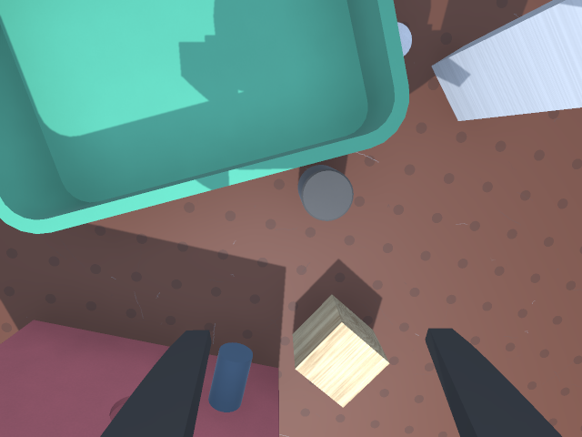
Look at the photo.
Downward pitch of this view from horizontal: 78 deg
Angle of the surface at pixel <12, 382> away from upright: 0 deg
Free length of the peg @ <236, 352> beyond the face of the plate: 31 mm
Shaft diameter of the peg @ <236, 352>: 19 mm
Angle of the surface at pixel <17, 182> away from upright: 0 deg
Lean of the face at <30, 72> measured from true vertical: 90 deg
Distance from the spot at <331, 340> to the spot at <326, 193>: 83 mm
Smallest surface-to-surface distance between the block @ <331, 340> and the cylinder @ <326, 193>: 57 mm
